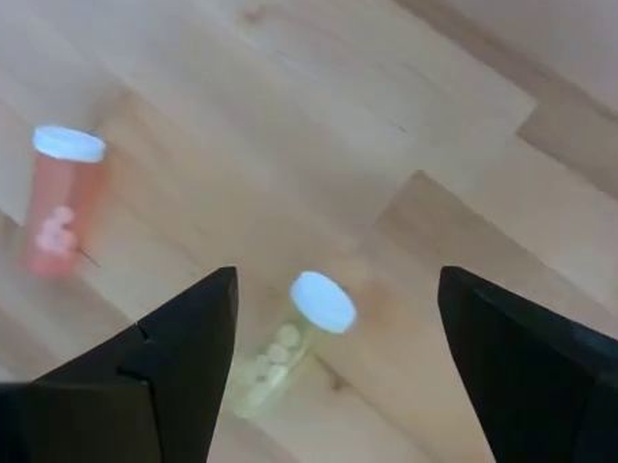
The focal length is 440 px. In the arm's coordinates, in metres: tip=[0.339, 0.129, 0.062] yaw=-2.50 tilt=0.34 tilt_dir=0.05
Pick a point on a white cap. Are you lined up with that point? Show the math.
White cap: at (323, 302)
Where the gripper would land: (383, 234)
Gap right in the picture ~ -0.020 m
Gap up in the picture ~ -0.025 m
Picture right, in the arm's axes = (cos(yaw), sin(yaw)) = (cos(-2.50), sin(-2.50)) = (-0.801, -0.598)
Picture up, in the arm's axes = (-sin(yaw), cos(yaw)) = (0.598, -0.801)
Move = gap right * picture right + gap up * picture up = -0.020 * (-0.801, -0.598) + (-0.025) * (0.598, -0.801) = (0.001, 0.032) m
Goal = tip + move = (0.339, 0.129) + (0.001, 0.032) = (0.340, 0.161) m
Length of the move = sqrt(0.001**2 + 0.032**2) = 0.032 m
Lined up (within 0.02 m)? 0.032 >= 0.02, so no
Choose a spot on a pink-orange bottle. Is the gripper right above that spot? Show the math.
Pink-orange bottle: at (69, 159)
Where the gripper would land: (383, 234)
Gap right in the picture ~ -0.126 m
Gap up in the picture ~ 0.028 m
Picture right, in the arm's axes = (cos(yaw), sin(yaw)) = (cos(-2.50), sin(-2.50)) = (-0.801, -0.598)
Picture up, in the arm's axes = (-sin(yaw), cos(yaw)) = (0.598, -0.801)
Move = gap right * picture right + gap up * picture up = -0.126 * (-0.801, -0.598) + 0.028 * (0.598, -0.801) = (0.118, 0.053) m
Goal = tip + move = (0.339, 0.129) + (0.118, 0.053) = (0.457, 0.182) m
Length of the move = sqrt(0.118**2 + 0.053**2) = 0.129 m
Lined up (within 0.02 m)? 0.129 >= 0.02, so no
